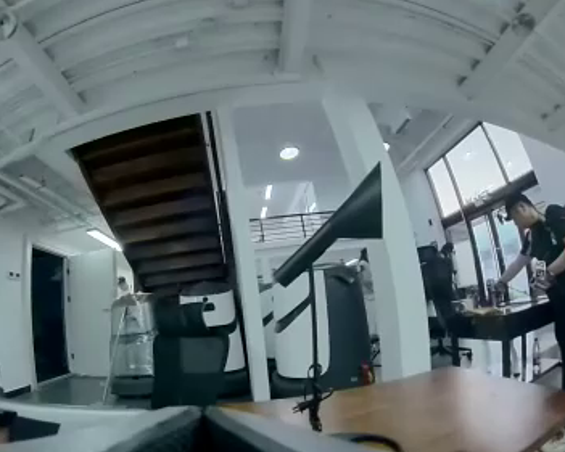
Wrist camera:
**Question:** What's the range from the camera to the point at <57, 81>?
**Answer:** 1.20 metres.

**Question:** What's the range from the camera to the point at <161, 86>?
**Answer:** 1.67 metres.

**Question:** What's the range from the camera to the point at <195, 317>?
**Answer:** 1.00 metres.

**Question:** What's the range from the camera to the point at <103, 359>?
**Answer:** 2.50 metres.

**Question:** What's the range from the camera to the point at <202, 76>?
**Answer:** 1.74 metres.

**Question:** What's the range from the camera to the point at <129, 282>?
**Answer:** 3.46 metres.

**Question:** Distance of the point at <111, 253> from the lens?
**Answer:** 3.08 metres.

**Question:** What distance separates the point at <195, 317> from the point at <111, 253>?
**Answer:** 3.00 metres.

